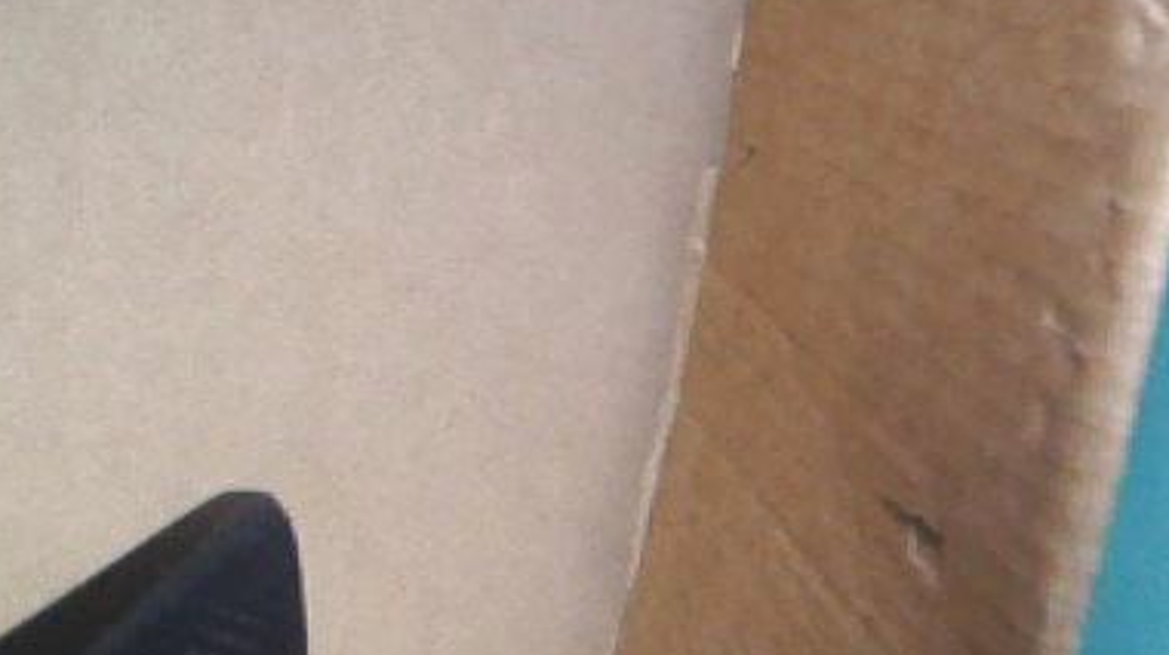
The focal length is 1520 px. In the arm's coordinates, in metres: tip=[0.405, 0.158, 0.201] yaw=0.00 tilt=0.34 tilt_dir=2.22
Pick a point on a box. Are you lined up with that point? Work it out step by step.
Box: pixel (318, 124)
Spot straight below the gripper: (958, 351)
Error right in the image ≈ -0.103 m
Error up in the image ≈ 0.032 m
Image right, in the arm's axes = (cos(yaw), sin(yaw)) = (cos(0.00), sin(0.00)) = (1.000, 0.000)
Image up, in the arm's axes = (-sin(yaw), cos(yaw)) = (0.000, 1.000)
Move = error right × image right + error up × image up = -0.103 × (1.000, 0.000) + 0.032 × (0.000, 1.000) = (-0.103, 0.032) m
Target = tip + move = (0.405, 0.158) + (-0.103, 0.032) = (0.302, 0.190) m
Length of the move = √((-0.103)² + 0.032²) = 0.108 m
Lined up (within 0.02 m)? 0.108 ≥ 0.02, so no
